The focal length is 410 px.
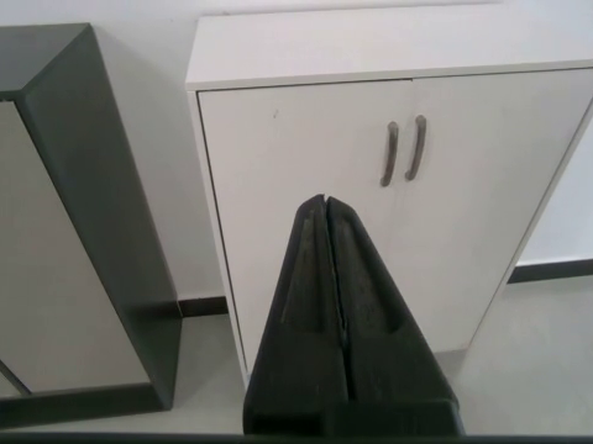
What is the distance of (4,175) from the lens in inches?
18.99

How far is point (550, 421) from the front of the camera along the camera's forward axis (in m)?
0.937

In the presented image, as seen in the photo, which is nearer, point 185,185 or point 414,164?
point 414,164

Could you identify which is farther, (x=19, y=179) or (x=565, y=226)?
(x=565, y=226)

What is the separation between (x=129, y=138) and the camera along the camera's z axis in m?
0.775

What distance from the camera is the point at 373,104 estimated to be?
0.480 meters

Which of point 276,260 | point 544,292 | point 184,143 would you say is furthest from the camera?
point 544,292

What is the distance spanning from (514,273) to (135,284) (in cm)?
102.3

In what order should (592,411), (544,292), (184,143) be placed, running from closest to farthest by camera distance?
(184,143) < (592,411) < (544,292)

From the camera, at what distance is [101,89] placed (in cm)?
66.3

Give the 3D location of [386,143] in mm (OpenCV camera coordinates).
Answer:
(110, -98, 518)

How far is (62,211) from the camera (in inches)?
20.61

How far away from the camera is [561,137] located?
21.58 inches

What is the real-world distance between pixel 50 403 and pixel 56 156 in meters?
0.675

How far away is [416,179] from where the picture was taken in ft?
1.849

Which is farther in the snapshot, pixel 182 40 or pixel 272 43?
pixel 182 40

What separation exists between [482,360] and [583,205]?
487mm

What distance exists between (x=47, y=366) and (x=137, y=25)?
0.630m

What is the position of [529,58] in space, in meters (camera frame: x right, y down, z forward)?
(0.271, -0.191, 0.486)

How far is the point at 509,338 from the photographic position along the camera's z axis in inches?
42.27

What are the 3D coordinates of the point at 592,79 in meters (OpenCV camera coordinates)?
(0.354, -0.171, 0.498)

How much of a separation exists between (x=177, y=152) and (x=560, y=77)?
632mm

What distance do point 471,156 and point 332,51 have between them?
0.227m
